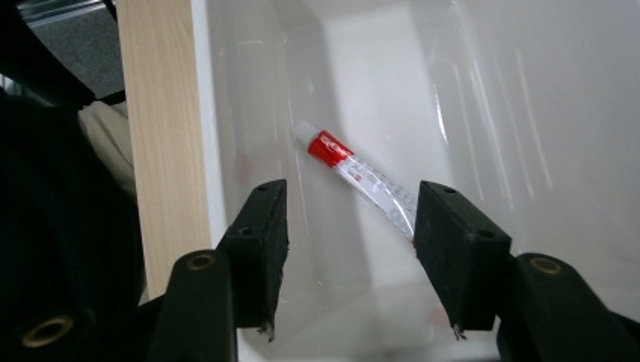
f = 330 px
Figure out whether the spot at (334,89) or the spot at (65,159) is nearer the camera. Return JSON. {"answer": "spot at (334,89)"}
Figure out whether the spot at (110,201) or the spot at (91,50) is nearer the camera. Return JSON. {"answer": "spot at (110,201)"}
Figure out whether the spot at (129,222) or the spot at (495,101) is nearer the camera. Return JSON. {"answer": "spot at (495,101)"}
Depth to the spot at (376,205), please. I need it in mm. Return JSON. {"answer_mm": 241}
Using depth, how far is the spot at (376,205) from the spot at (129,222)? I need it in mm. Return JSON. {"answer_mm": 262}
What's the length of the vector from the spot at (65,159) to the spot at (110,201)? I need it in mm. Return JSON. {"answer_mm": 61}
